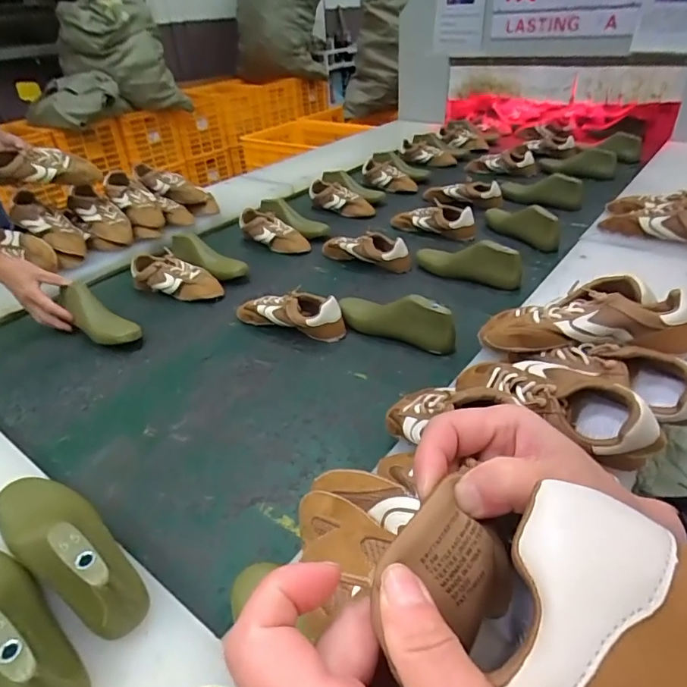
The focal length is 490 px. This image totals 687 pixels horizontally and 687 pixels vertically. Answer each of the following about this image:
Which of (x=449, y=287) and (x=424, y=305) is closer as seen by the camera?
(x=424, y=305)

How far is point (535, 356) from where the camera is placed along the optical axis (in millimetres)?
602

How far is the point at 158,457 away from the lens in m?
0.66

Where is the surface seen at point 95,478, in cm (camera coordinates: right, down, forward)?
(-31.8, 17.4, 63.2)

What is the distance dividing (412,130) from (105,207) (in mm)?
1477

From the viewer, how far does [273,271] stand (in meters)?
1.13

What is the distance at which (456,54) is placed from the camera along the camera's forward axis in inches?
84.06

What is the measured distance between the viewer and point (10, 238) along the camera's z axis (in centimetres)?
104.9

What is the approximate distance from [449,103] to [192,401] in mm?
1786

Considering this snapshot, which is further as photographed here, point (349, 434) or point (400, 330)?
point (400, 330)

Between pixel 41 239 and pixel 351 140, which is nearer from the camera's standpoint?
pixel 41 239

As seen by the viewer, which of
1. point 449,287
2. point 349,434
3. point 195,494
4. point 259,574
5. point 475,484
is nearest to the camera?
point 475,484

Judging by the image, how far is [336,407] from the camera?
0.72 m

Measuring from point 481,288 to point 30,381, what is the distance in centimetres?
84.6

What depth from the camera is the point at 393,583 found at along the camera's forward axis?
154mm

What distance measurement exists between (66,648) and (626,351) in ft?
2.00

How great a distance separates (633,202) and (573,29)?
1208mm

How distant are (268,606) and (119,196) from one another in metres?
1.25

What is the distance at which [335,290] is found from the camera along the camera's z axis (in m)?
1.06

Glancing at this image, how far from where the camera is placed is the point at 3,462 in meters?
0.62

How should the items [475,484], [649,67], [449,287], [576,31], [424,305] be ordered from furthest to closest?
[576,31], [649,67], [449,287], [424,305], [475,484]

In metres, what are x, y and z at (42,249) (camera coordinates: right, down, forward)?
(-0.633, -0.199, 1.037)

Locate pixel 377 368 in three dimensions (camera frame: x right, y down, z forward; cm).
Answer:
(5.5, 4.1, 79.6)
